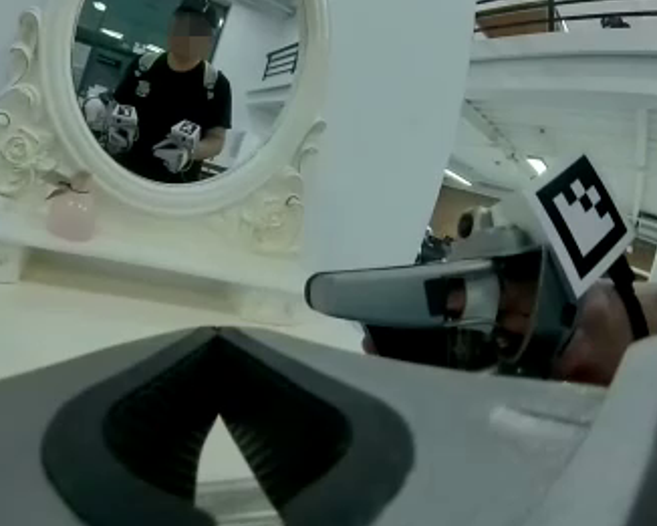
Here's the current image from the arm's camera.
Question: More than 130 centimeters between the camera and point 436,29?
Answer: No.

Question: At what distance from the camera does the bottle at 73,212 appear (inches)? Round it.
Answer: 13 inches.

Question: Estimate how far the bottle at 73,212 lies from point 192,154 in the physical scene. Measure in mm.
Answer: 260 millimeters.

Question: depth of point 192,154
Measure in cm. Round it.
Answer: 51 centimeters.

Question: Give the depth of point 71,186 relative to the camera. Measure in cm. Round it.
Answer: 32 centimeters.

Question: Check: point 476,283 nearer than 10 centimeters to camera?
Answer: No.

